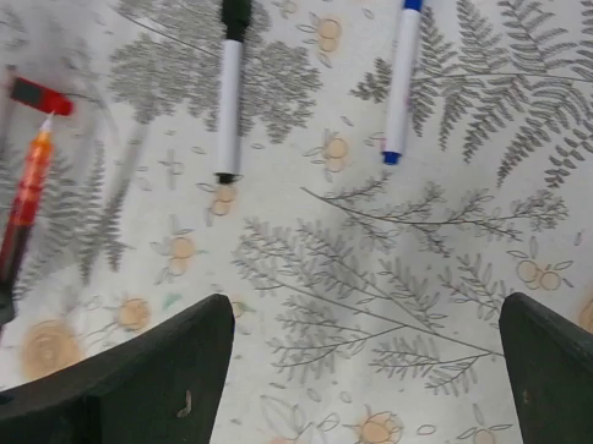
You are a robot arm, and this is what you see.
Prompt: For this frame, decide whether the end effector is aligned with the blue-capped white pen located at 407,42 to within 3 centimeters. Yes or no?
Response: Yes.

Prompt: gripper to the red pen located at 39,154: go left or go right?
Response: Left.

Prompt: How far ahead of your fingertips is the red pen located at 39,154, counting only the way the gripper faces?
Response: 9 centimeters.

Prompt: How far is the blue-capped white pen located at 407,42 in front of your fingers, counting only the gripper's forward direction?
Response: 14 centimeters.

